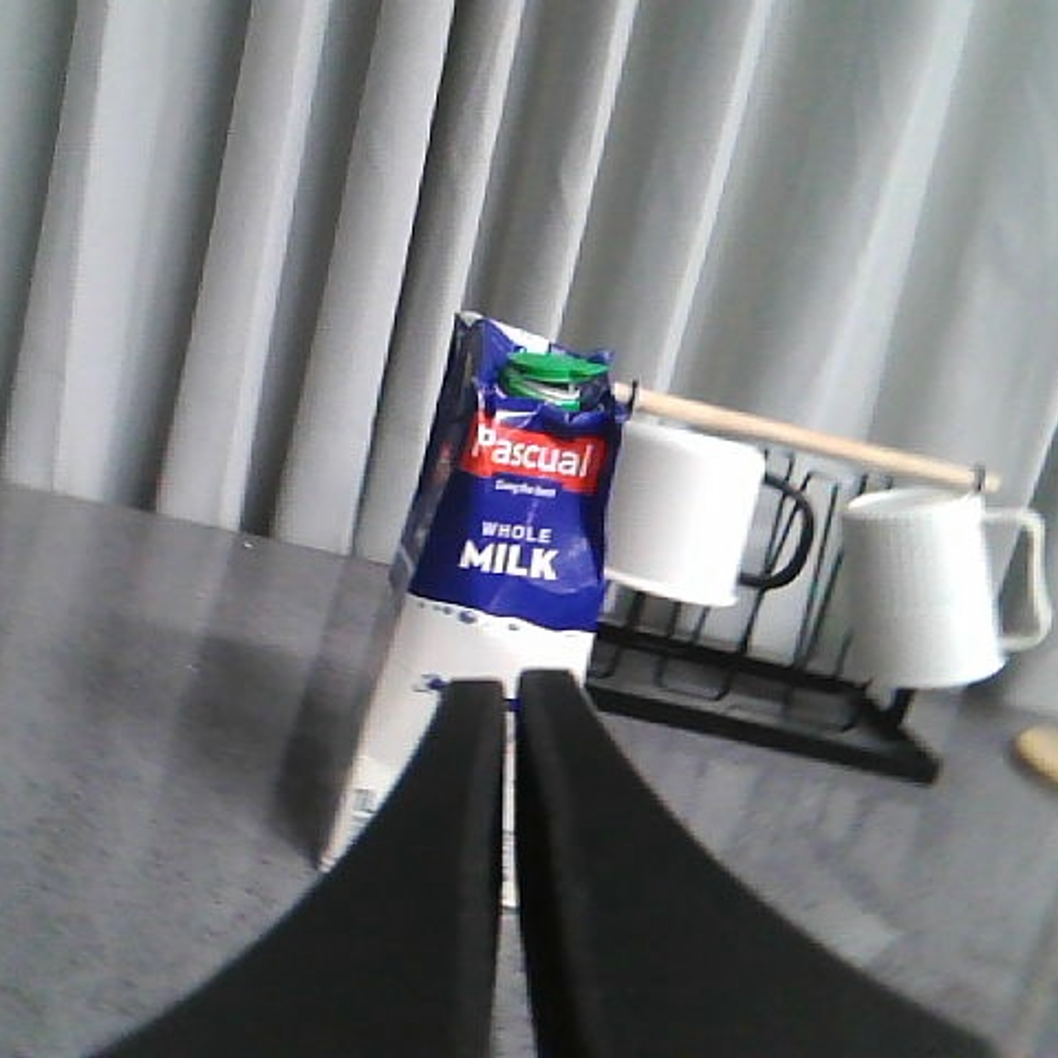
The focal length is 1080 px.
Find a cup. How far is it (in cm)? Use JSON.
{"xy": [915, 541], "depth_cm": 59.9}
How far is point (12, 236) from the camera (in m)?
0.727
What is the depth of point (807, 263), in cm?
79.4
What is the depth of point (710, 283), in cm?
80.7
